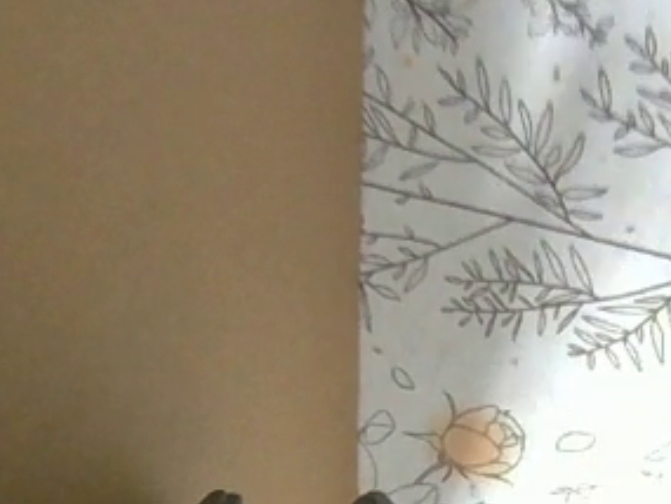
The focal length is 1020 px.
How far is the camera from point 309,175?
0.194 m

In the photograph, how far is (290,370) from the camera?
0.638 feet

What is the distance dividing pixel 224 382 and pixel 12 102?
0.224ft

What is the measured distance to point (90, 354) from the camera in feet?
0.444

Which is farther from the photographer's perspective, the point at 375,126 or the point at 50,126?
the point at 375,126

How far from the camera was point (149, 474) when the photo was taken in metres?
0.152

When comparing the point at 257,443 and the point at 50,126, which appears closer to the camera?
the point at 50,126

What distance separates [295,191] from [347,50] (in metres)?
0.033

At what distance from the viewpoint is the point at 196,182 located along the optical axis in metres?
0.157

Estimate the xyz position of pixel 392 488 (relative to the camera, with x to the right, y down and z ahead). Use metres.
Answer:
(0.013, 0.055, 0.233)

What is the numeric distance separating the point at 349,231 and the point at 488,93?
40 mm

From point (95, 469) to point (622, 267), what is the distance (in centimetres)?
10.9

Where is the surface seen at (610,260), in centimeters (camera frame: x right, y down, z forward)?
(5.2, 0.2, 19.7)

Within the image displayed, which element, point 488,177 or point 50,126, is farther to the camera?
point 488,177

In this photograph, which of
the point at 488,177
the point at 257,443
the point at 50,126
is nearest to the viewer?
the point at 50,126

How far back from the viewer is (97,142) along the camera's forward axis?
5.20 inches

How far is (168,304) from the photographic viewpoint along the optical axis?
15.2cm

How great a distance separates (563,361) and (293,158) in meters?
0.069

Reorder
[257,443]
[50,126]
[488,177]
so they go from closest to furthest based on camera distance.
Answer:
[50,126] → [257,443] → [488,177]

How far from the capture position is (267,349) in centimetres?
18.5

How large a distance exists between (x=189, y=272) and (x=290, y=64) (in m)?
0.045

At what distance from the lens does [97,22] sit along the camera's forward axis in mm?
130

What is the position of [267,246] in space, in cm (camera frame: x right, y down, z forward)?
(-1.2, -0.1, 18.0)
